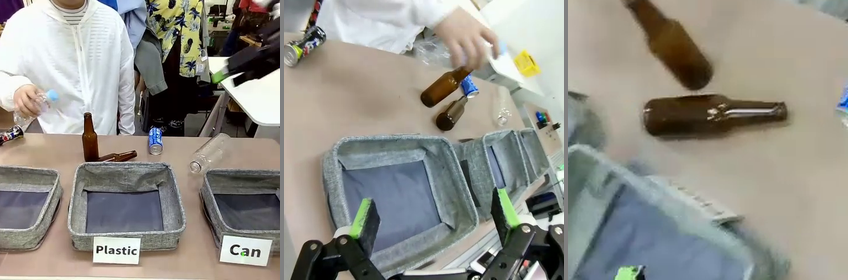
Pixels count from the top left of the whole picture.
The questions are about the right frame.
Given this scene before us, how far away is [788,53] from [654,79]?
8.31 inches

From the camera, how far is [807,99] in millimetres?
566

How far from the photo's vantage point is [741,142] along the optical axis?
580 millimetres

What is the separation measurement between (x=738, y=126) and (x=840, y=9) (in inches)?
13.76

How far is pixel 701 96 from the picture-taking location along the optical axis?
1.889 ft

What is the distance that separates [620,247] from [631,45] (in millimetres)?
339

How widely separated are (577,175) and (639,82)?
19.6 cm

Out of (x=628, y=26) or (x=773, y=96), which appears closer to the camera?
(x=773, y=96)

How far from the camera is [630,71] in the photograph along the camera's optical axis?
0.709 metres

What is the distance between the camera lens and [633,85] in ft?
2.276

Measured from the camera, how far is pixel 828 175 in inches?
20.36

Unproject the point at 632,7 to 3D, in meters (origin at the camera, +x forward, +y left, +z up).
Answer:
(0.505, 0.091, 0.156)

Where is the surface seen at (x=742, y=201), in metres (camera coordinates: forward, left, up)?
(0.548, -0.043, -0.077)

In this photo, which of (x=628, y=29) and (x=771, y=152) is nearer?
(x=771, y=152)

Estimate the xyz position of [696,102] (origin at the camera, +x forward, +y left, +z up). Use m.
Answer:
(0.571, 0.015, 0.048)

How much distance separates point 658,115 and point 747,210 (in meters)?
0.172

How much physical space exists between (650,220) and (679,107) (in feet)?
0.505

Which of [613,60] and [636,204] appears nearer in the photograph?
[636,204]

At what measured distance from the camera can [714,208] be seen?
20.99 inches

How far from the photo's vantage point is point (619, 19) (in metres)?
0.770

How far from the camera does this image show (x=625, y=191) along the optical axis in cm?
61.0
